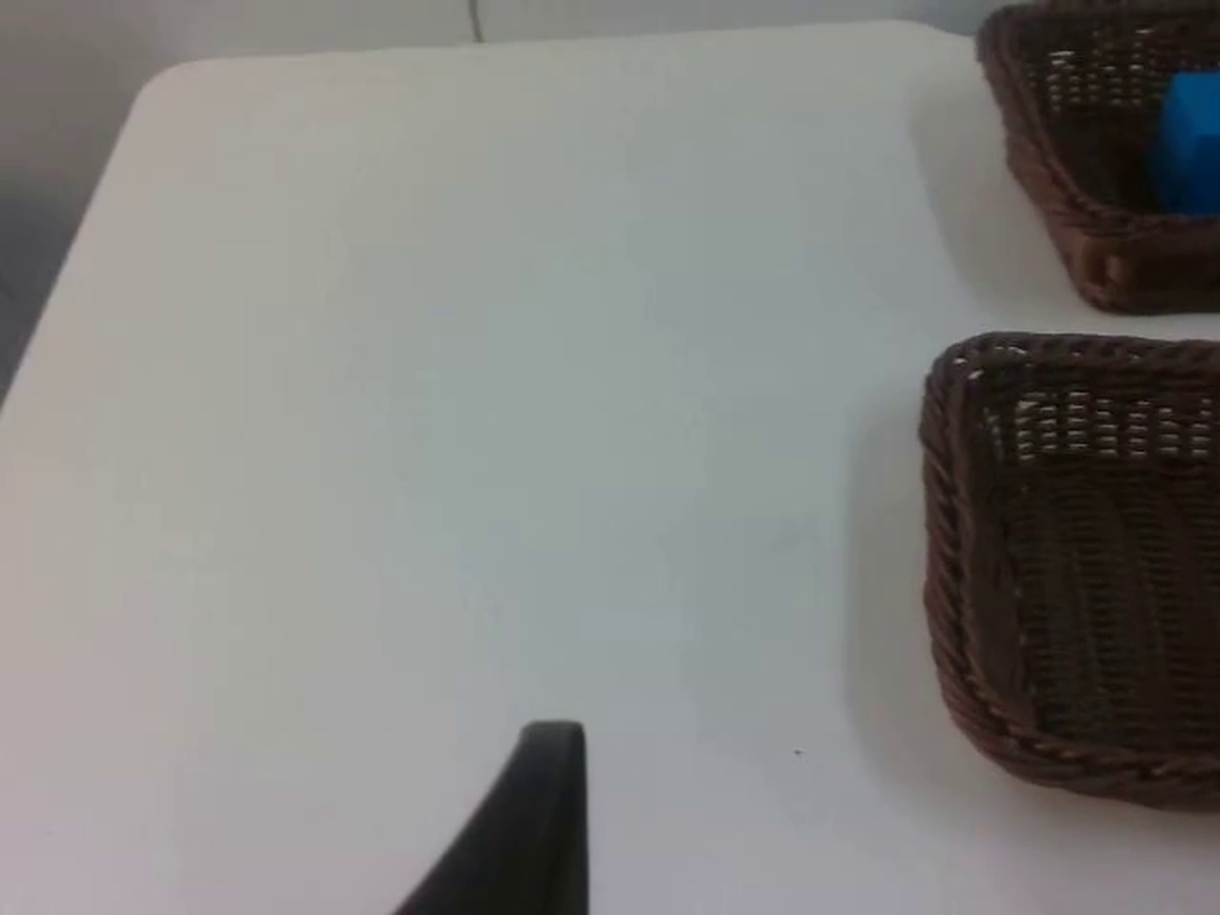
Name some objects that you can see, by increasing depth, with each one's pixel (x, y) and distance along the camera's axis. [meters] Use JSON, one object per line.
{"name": "brown wicker basket", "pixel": [1072, 589], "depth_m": 0.449}
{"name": "brown wicker basket", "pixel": [1079, 92], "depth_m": 0.625}

